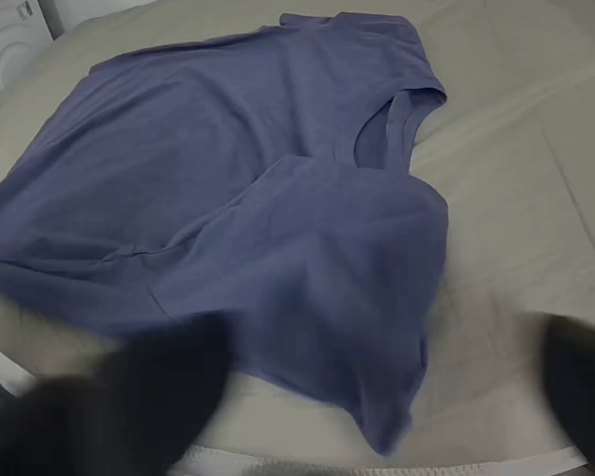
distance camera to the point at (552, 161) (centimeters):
22.2
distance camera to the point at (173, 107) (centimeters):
38.6
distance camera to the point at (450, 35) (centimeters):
36.4
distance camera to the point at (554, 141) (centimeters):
23.0
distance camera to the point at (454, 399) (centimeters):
16.4
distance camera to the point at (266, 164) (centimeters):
29.3
